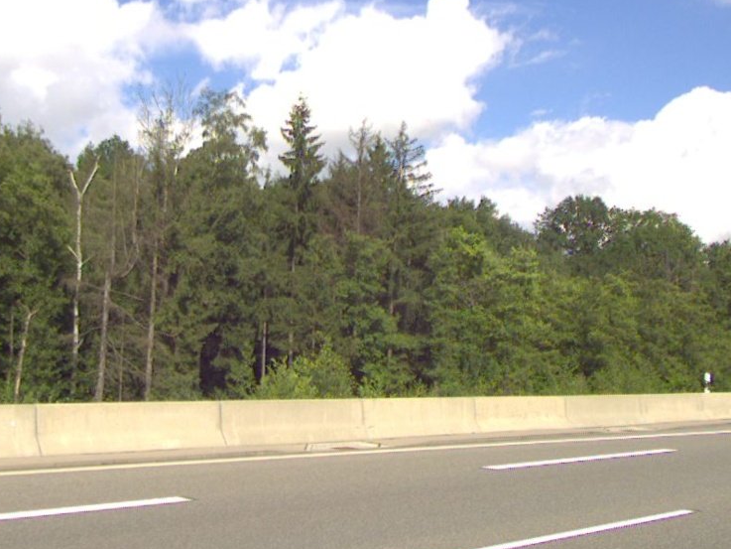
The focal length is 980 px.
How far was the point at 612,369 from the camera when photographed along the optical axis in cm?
6991

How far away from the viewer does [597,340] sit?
79254mm

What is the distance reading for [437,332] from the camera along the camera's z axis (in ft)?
201

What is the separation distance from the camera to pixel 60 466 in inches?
527

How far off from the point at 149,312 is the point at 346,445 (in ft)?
106

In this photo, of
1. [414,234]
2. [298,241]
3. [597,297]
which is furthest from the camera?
[597,297]

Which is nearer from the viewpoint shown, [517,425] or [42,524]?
[42,524]

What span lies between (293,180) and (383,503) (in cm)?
6173

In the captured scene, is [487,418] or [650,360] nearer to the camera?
[487,418]

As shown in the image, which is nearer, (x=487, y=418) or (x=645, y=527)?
(x=645, y=527)

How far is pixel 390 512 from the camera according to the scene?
32.6 feet

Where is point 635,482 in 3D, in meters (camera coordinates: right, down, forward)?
(3.46, 2.61, 13.22)

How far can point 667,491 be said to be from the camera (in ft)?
40.4

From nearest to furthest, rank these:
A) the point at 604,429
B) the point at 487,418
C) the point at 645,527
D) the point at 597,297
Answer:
1. the point at 645,527
2. the point at 487,418
3. the point at 604,429
4. the point at 597,297

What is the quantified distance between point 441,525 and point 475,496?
2.18 meters

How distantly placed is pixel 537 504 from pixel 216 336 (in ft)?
155

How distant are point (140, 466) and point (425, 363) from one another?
50638mm

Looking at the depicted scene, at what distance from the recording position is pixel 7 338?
47.2m

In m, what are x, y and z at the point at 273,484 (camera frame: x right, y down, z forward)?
(-1.14, 2.48, 11.92)

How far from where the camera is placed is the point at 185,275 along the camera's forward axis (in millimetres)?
46300

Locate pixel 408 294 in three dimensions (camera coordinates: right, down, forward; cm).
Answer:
(248, 122, 6204)

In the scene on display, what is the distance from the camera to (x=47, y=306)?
4466 centimetres

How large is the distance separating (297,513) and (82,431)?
6096mm
